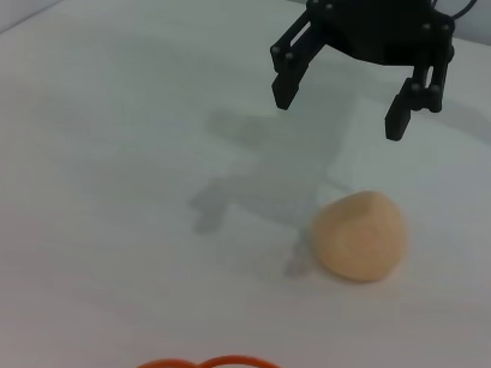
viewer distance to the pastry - 0.444 m
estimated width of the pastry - 0.062 m
